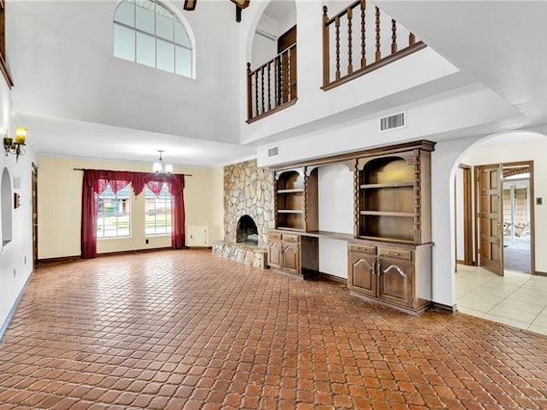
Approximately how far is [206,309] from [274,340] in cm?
134

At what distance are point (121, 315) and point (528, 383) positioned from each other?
432 cm

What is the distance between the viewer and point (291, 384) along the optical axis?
2365mm

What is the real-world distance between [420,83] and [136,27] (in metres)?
4.82

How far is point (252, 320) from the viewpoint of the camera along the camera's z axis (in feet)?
12.0

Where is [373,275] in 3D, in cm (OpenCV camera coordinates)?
(143, 101, 422)

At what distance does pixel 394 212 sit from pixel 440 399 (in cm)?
263

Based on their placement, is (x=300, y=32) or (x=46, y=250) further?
(x=46, y=250)

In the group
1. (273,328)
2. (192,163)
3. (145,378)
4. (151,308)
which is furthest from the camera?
(192,163)

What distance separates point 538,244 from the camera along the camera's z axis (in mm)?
5358

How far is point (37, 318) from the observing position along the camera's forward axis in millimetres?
3938

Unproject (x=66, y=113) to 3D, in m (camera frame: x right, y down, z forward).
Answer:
(-2.90, -1.29, 4.37)

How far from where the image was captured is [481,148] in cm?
610

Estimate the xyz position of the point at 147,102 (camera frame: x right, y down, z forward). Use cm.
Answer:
(-205, -168, 502)

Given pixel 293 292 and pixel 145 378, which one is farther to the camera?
pixel 293 292

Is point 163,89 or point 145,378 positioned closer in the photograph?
point 145,378

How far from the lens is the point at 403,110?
3667 mm

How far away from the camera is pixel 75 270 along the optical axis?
6574 millimetres

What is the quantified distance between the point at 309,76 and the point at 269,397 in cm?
405

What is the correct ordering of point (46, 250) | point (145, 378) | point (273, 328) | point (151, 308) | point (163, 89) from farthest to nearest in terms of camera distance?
point (46, 250)
point (163, 89)
point (151, 308)
point (273, 328)
point (145, 378)

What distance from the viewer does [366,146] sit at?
418cm

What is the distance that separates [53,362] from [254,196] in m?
5.13

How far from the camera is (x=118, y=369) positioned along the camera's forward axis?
270cm
